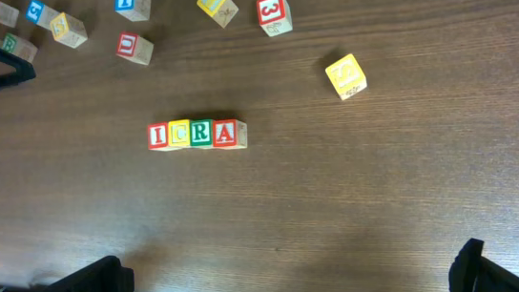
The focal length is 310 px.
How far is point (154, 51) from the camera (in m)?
0.425
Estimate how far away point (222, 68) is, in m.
0.390
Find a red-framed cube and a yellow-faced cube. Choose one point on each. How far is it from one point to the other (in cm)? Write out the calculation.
Red-framed cube: at (230, 129), depth ~ 34.2 cm
Yellow-faced cube: at (178, 126), depth ~ 36.3 cm
Gap in the image plane ~ 6.4 cm
Depth gap = 36.3 - 34.2 = 2.1 cm
Distance = sqrt(gap in the image plane**2 + depth gap**2) = sqrt(6.4**2 + 2.1**2) = 6.7 cm
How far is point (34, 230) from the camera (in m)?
0.485
